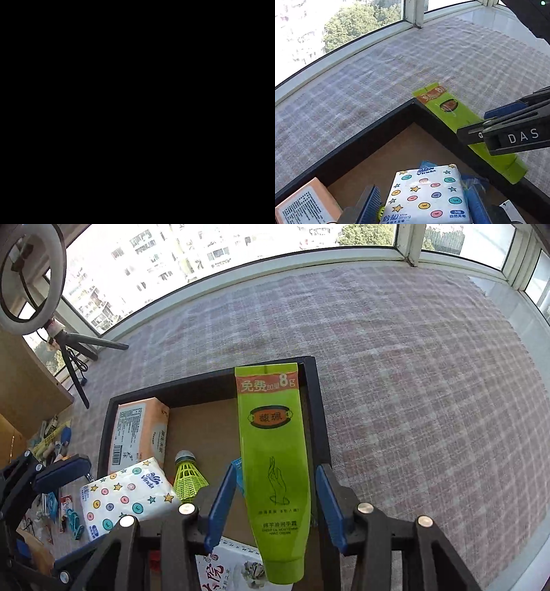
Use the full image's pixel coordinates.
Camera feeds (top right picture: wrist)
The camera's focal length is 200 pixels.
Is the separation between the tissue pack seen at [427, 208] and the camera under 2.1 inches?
no

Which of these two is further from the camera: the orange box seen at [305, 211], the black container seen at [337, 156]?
the black container

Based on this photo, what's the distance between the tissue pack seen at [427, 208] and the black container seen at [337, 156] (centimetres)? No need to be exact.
20 centimetres

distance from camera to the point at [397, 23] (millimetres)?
673 millimetres

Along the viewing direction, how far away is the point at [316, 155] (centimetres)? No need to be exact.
31 centimetres

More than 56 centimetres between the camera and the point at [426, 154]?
no

